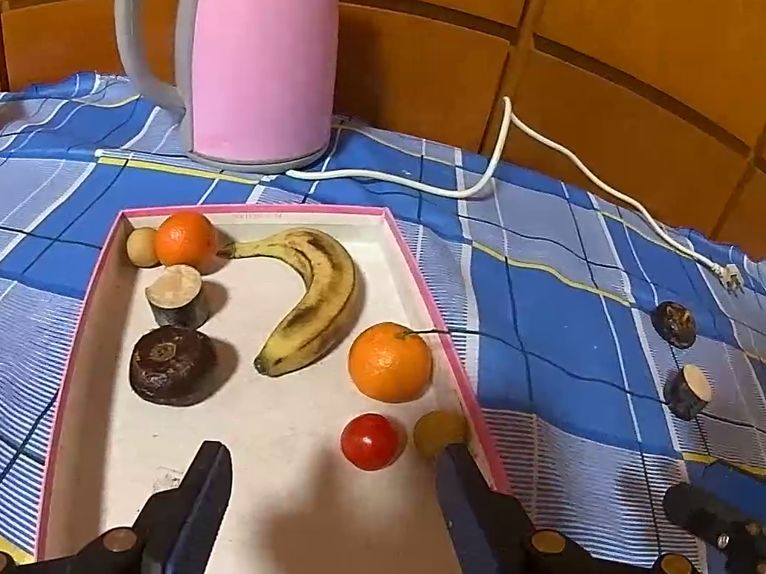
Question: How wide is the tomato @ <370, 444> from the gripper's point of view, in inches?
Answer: About 1.0 in across.

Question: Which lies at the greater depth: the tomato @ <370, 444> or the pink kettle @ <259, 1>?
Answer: It would be the pink kettle.

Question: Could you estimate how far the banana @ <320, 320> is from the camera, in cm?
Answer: It's about 23.2 cm away.

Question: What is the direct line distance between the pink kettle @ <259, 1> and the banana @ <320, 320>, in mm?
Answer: Close to 246 mm.

